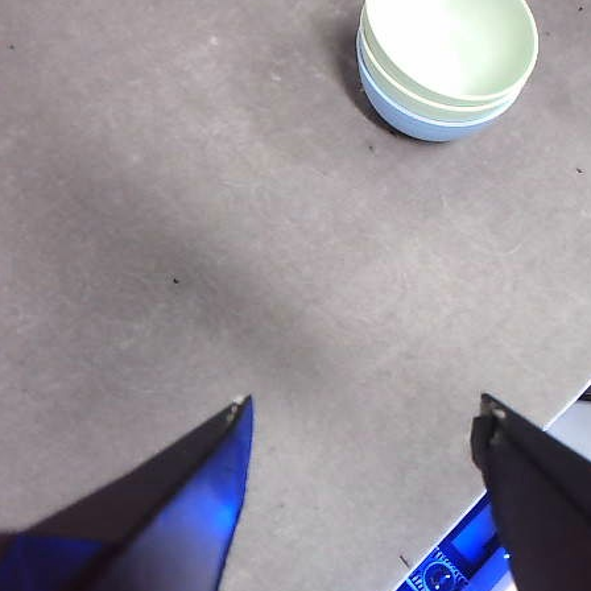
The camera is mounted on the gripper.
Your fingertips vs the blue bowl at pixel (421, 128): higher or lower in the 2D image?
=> lower
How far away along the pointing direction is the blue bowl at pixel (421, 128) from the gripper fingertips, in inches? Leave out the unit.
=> 15.0
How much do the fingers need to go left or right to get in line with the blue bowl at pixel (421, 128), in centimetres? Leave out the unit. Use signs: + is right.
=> +4.5
